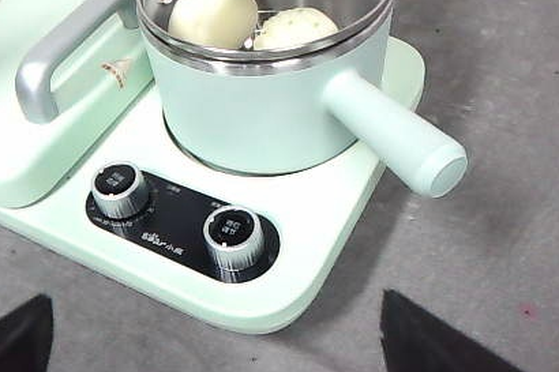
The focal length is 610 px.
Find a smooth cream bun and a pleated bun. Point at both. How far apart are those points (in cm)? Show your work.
Smooth cream bun: pixel (212, 14), depth ≈ 40.4 cm
Pleated bun: pixel (295, 29), depth ≈ 38.7 cm
Difference in the image plane ≈ 5.4 cm
Depth difference = 40.4 - 38.7 = 1.7 cm
Total distance = sqrt(difference in the image plane^2 + depth difference^2) = sqrt(5.4^2 + 1.7^2) = 5.7 cm
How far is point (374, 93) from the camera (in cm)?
34.0
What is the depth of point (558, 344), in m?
0.35
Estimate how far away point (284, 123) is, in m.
0.36
